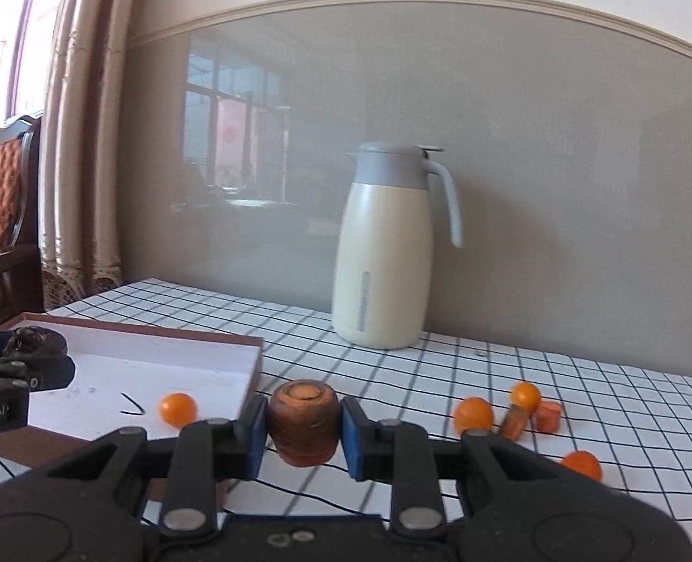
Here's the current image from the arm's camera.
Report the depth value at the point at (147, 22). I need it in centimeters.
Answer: 72.0
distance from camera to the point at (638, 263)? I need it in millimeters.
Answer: 525
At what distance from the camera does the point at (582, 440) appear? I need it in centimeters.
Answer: 34.9
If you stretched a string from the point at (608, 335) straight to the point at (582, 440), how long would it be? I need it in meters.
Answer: 0.291
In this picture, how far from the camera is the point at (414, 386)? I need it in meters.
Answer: 0.455
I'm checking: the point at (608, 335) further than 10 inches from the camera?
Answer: yes
